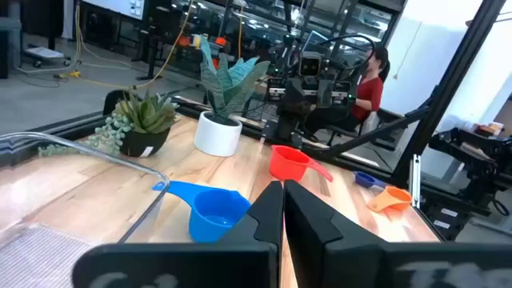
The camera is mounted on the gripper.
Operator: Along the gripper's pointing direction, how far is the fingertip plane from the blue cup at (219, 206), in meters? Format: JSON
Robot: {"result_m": 0.215}
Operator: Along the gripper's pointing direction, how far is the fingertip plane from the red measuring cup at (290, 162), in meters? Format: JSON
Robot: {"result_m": 0.402}
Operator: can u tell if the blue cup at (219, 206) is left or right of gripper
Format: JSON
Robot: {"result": "left"}
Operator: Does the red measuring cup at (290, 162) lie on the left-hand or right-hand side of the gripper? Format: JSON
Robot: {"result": "right"}
